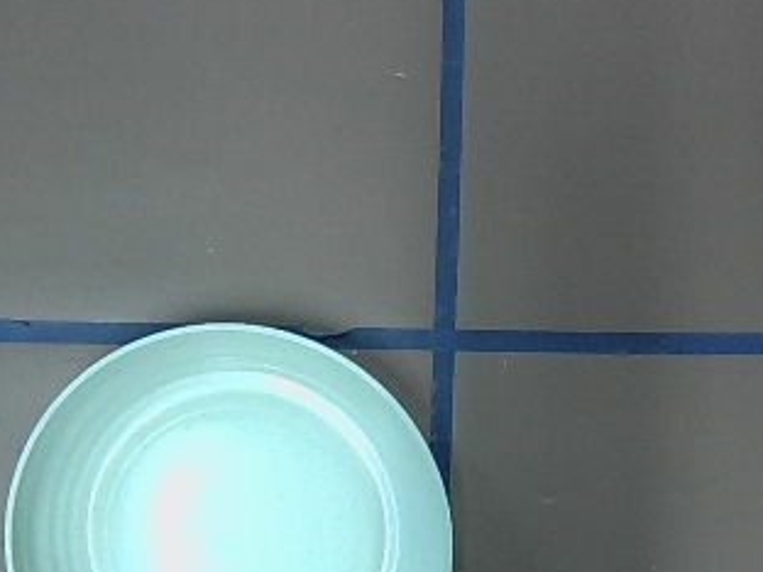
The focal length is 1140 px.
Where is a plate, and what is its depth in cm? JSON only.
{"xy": [231, 519], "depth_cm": 52.0}
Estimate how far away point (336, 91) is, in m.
0.500
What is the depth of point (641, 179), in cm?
50.7
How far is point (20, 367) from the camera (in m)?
0.515
